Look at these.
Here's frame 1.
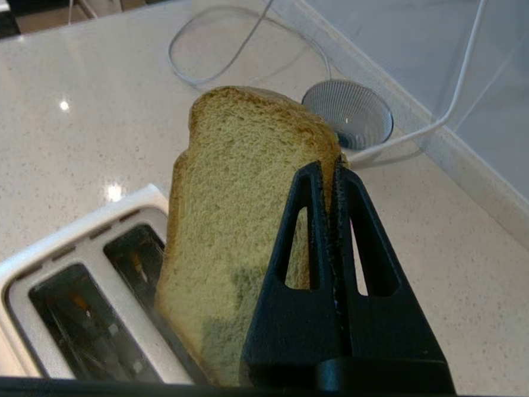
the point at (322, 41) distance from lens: 59.9cm
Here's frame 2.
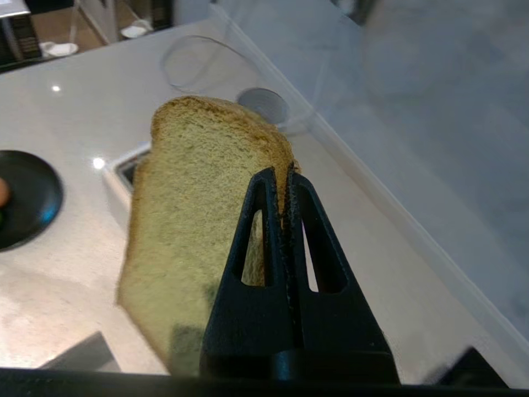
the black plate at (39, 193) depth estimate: 61.2cm
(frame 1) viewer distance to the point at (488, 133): 44.7cm
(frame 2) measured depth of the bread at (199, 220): 14.8cm
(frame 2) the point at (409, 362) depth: 64.5cm
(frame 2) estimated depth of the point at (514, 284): 64.1cm
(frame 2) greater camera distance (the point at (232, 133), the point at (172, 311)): The point at (172, 311)
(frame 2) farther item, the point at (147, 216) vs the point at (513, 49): The point at (513, 49)
